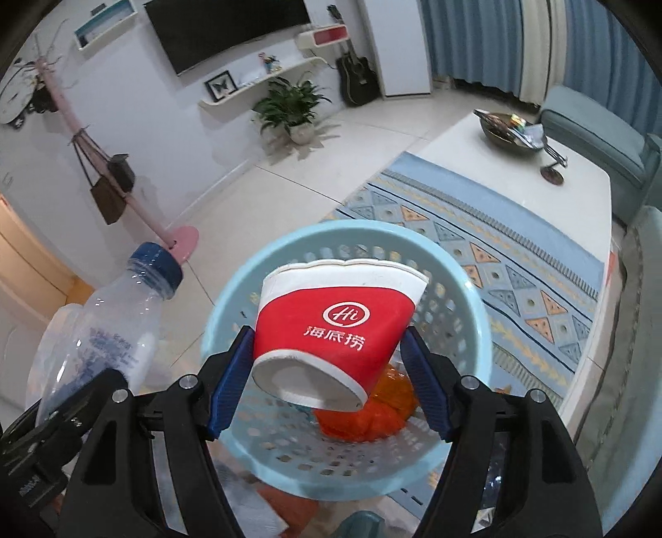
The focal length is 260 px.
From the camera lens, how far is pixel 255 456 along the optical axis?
159 mm

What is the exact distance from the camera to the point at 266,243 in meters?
1.217

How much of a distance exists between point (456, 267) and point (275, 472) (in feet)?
0.750

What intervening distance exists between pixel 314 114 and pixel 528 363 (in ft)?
5.853

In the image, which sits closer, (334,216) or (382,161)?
(334,216)

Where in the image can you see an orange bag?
(372, 414)

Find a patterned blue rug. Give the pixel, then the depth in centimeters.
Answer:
(455,224), 53.4 centimeters

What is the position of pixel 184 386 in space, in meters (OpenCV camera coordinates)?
(-0.047, 0.038, 0.066)

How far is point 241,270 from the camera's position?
0.881 ft

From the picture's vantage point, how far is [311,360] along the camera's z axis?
8.8cm

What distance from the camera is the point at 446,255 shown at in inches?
8.48

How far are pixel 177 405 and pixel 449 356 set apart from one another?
243 mm

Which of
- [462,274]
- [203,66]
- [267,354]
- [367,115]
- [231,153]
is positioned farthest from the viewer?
[367,115]

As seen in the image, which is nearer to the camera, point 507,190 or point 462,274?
point 462,274

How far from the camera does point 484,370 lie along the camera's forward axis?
0.152 meters

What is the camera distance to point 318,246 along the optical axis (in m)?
0.284

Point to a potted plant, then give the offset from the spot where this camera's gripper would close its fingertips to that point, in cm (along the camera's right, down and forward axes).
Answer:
[294,104], offset (-23.7, -110.6, 126.2)

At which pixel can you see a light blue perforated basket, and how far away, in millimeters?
(464, 290), 192 millimeters

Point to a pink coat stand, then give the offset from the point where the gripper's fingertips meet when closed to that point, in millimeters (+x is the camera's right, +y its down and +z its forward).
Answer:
[142,212], offset (-1059, -354, 997)

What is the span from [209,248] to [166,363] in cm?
67.2

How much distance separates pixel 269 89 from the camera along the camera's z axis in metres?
1.433

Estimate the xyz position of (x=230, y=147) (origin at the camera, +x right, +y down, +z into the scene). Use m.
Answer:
(-0.690, -0.836, 1.512)

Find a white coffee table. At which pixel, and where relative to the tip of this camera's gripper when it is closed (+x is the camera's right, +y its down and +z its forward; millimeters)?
(497, 166), offset (501, -348, 475)
